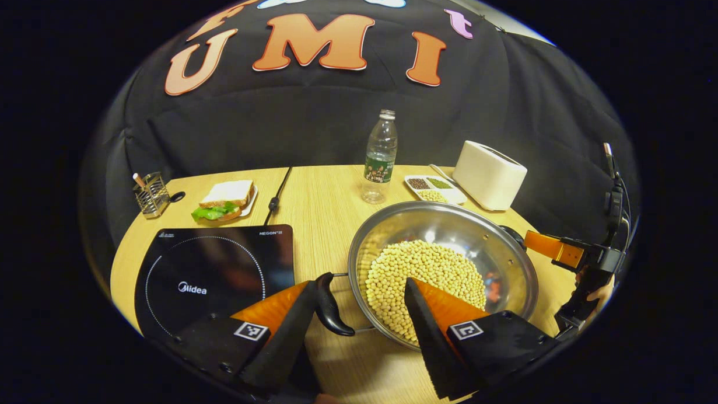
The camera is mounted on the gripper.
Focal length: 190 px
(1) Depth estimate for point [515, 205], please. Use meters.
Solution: Around 0.656 m.
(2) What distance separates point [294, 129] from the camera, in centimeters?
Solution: Depth: 50.6 cm.
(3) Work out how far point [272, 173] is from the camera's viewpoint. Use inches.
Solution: The depth is 19.0 in.
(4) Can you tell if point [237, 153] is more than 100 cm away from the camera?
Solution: No.
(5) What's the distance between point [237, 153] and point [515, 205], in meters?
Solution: I'd say 1.169 m.
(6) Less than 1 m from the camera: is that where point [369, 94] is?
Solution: Yes.
